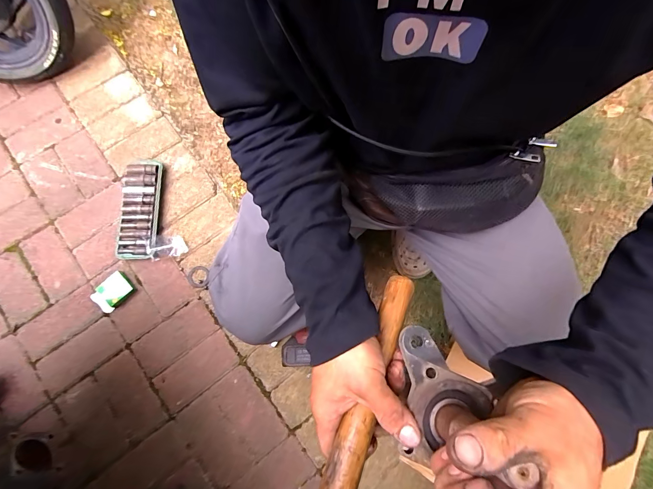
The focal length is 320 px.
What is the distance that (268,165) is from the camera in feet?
1.09

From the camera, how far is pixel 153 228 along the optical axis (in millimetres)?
820

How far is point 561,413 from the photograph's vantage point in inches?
7.44

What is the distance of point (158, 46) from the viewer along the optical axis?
3.367ft

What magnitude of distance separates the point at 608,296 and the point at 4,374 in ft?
3.69

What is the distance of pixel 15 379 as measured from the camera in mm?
739

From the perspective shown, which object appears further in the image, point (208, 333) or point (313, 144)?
point (208, 333)

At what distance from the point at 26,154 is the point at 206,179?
50.7 cm

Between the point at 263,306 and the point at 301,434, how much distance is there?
403mm

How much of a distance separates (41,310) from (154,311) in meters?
0.27

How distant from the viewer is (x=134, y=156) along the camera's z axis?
0.90 meters

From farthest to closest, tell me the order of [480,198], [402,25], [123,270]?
[123,270] → [480,198] → [402,25]

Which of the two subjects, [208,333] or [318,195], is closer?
[318,195]

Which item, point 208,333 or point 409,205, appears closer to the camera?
point 409,205

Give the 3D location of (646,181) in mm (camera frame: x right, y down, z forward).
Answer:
(872, -173, 877)

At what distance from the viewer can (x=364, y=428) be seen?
269 mm

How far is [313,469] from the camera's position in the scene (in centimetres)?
72.5

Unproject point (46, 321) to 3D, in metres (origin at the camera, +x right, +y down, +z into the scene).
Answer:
(-0.675, 0.185, 0.770)

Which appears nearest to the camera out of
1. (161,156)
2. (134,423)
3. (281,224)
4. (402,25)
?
(402,25)

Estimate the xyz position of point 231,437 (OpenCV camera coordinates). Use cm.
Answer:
(-21.8, 44.4, 73.5)

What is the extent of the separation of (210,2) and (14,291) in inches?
36.32

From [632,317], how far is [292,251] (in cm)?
26.8

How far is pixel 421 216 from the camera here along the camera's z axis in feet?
1.42
